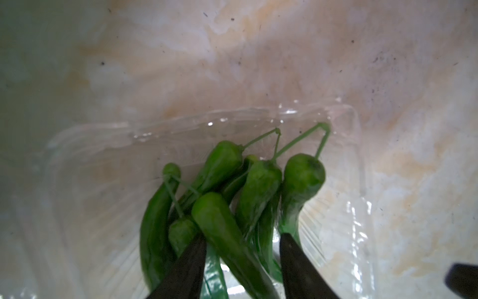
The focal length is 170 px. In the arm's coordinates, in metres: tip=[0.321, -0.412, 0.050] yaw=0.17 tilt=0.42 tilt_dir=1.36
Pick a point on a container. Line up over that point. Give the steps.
Container: at (97, 181)
Going straight down, the gripper lands at: (240, 242)
Error right in the picture ≈ -0.093 m
Error up in the picture ≈ 0.028 m
Picture right, in the arm's axes = (cos(yaw), sin(yaw)) = (cos(0.17), sin(0.17)) = (0.986, 0.169)
Picture up, in the arm's axes = (-sin(yaw), cos(yaw)) = (-0.169, 0.986)
Move = error right * picture right + error up * picture up = -0.093 * (0.986, 0.169) + 0.028 * (-0.169, 0.986) = (-0.096, 0.012) m
New position = tip + move = (0.321, -0.412) + (-0.096, 0.012) = (0.225, -0.400) m
Distance to move = sqrt((-0.096)^2 + 0.012^2) = 0.097 m
Already lined up (within 0.02 m)? 0.097 >= 0.02, so no
